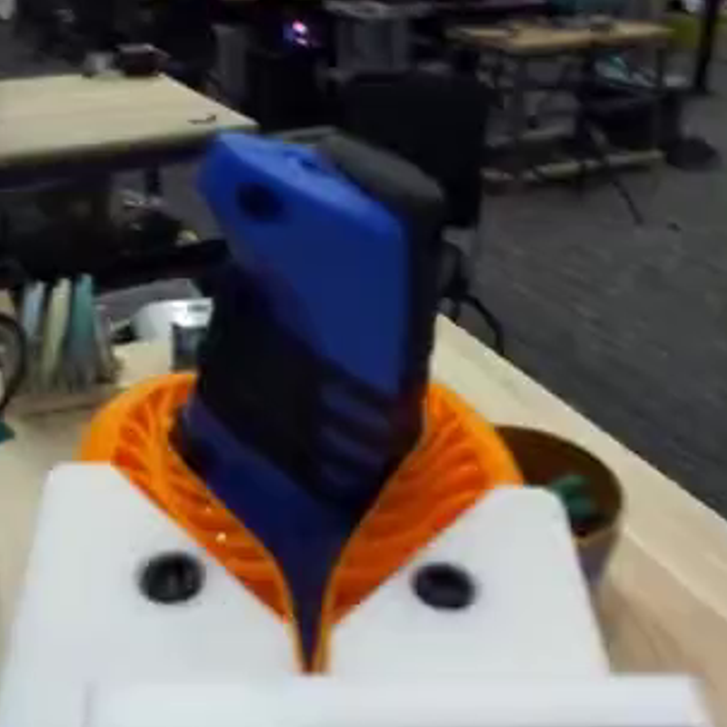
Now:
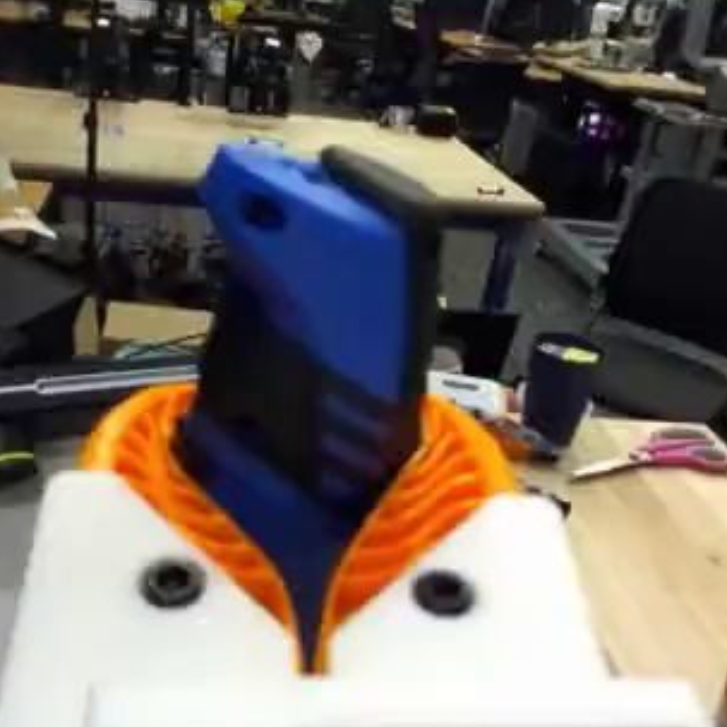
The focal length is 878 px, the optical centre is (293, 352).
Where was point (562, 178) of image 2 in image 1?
[273, 93]
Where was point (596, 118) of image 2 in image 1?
[300, 27]
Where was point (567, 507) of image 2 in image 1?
hidden
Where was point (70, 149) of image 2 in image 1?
out of view
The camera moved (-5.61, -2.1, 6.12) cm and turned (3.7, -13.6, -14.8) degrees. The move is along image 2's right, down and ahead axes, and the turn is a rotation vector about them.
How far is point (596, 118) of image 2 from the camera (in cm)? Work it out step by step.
In image 1: (300, 27)
Lens distortion: small
Corrected for the turn = (300, 27) rotated by (-3.7, 13.6, 14.8) degrees = (587, 118)
Parallax in x = 587 - 596 = -9 px, too small to triangulate
Depth by eye ≈ 474.0 cm
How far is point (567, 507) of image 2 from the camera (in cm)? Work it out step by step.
In image 1: hidden, so can't triangulate
Depth by eye ≈ 83.1 cm
